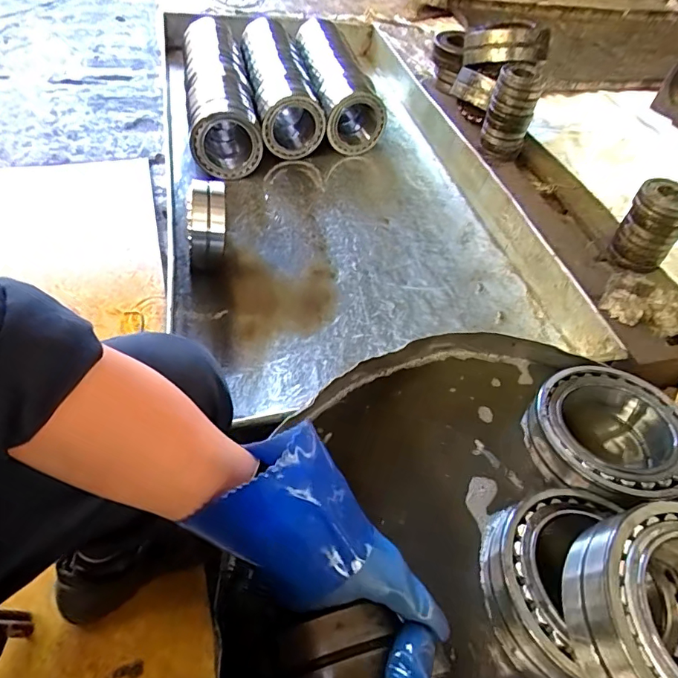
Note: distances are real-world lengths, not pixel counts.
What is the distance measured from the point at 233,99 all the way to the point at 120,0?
1226 mm

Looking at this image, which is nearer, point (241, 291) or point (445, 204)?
point (241, 291)

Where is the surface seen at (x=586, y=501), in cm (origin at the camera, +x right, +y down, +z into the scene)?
(24.0, 15.8, 45.5)

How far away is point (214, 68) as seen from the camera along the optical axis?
1135 millimetres

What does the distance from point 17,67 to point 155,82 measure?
1.467ft

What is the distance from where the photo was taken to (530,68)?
1107mm

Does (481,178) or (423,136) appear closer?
(481,178)

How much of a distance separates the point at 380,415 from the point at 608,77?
1.932m

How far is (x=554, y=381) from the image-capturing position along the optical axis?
533 mm

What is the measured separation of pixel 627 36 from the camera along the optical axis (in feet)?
6.830

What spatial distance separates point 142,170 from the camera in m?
1.271

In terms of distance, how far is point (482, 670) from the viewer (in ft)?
1.269

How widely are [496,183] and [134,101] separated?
44.70 inches

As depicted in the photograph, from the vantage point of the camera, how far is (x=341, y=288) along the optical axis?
0.936m

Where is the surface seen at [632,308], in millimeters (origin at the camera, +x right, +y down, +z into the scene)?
(576, -59, 920)

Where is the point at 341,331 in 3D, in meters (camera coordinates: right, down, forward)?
(0.005, -0.015, 0.870)

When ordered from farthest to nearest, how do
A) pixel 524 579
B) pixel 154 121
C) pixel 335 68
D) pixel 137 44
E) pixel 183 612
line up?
pixel 137 44, pixel 154 121, pixel 335 68, pixel 183 612, pixel 524 579

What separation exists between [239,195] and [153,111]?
57.6cm

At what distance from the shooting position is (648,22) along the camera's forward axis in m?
2.127

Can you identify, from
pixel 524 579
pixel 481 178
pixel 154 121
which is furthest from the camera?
pixel 154 121

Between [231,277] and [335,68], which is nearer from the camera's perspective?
[231,277]

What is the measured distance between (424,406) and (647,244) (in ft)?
2.480

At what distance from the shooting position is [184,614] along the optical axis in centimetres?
67.7
